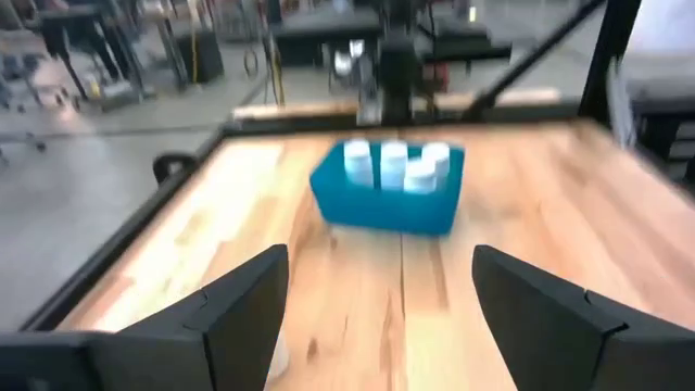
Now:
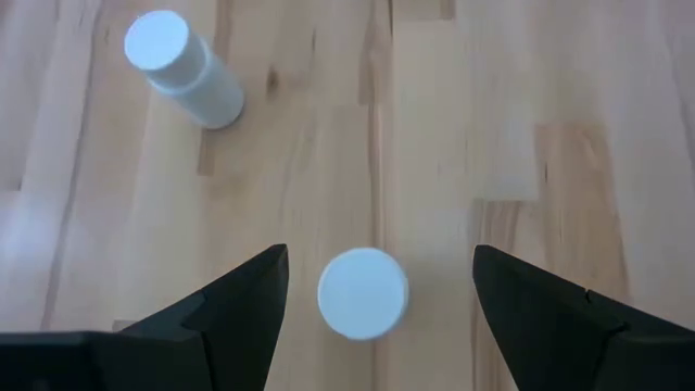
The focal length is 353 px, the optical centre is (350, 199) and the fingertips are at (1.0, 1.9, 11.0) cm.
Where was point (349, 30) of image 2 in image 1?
[372, 314]
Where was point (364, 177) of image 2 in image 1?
out of view
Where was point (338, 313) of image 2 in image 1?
out of view
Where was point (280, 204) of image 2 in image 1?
out of view
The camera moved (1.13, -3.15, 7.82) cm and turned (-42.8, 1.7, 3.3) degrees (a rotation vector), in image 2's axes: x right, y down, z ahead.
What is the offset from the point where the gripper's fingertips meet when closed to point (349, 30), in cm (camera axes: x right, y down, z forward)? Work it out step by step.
Match in image 1: (372, 314)
Lens distortion: small, but the shift is too small to rely on once the turn is undone
Depth by eye ≈ 25.4 cm
Right of the camera = (x - centre x) × depth / focal length = (349 - 350) × 25.4 / 353 = -0.1 cm
Down from the camera = (y - centre y) × depth / focal length = (30 - 199) × 25.4 / 353 = -12.2 cm
From the fingertips = (right, down, depth) - fingertips = (-0.1, -12.2, 25.4) - (1.0, 1.9, 11.0) = (-1.1, -14.1, 14.4) cm
Would the fingertips close on that exact spot? no
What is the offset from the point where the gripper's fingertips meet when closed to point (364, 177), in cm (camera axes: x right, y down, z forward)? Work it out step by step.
Match in image 1: out of view, so can't triangulate
Depth by eye ≈ 23.0 cm
Right of the camera = (x - centre x) × depth / focal length = (364 - 350) × 23.0 / 353 = 0.9 cm
Down from the camera = (y - centre y) × depth / focal length = (177 - 199) × 23.0 / 353 = -1.4 cm
From the fingertips = (right, down, depth) - fingertips = (0.9, -1.4, 23.0) - (1.0, 1.9, 11.0) = (-0.1, -3.3, 12.0) cm
Would the fingertips close on that exact spot? no
